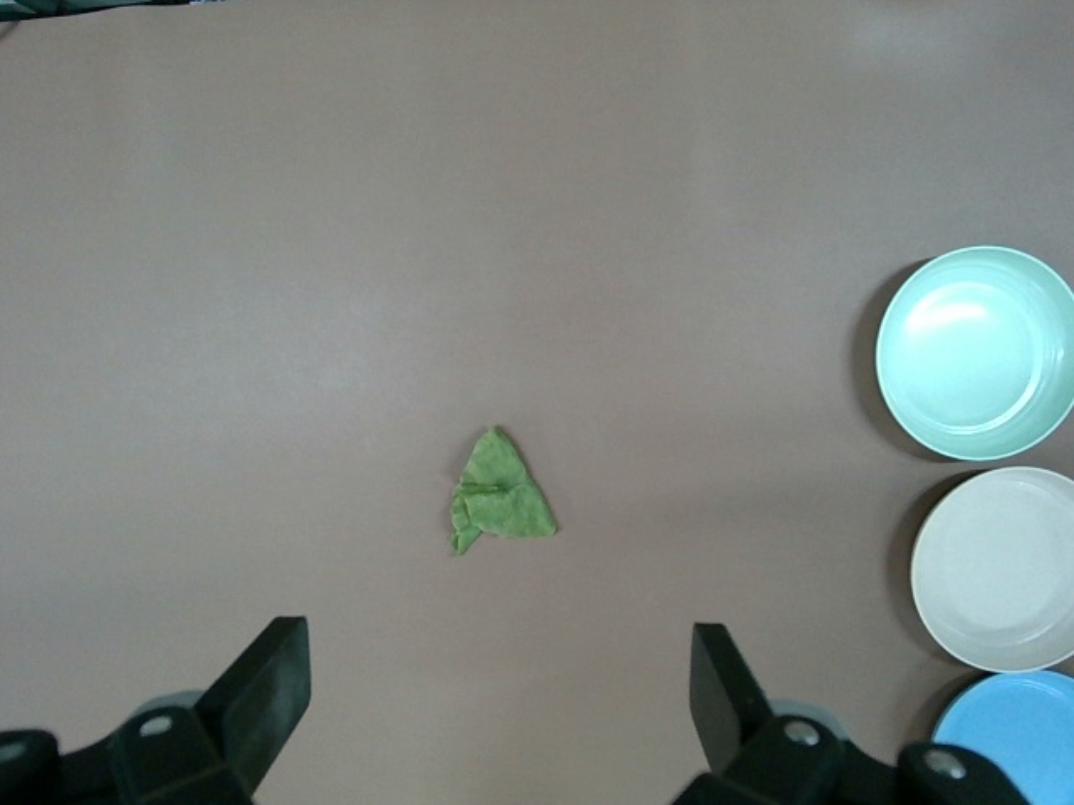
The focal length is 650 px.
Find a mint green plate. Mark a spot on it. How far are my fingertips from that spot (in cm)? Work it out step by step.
Where the fingertips would meet: at (501, 655), depth ≈ 16.4 cm
Mint green plate: at (975, 361), depth ≈ 61.2 cm
Forward = object depth − fingertip depth = 61.2 − 16.4 = 44.8 cm
Right of the fingertips ≈ 42.2 cm
Down from the fingertips ≈ -10.8 cm
Total distance = √(forward² + right² + down²) = √(44.8² + 42.2² + (-10.8)²) = 62.5 cm
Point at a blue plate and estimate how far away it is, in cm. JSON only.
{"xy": [1016, 716], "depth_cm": 63.1}
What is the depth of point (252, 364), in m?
0.61
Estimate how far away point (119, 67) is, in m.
0.60
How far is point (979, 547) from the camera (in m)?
0.62
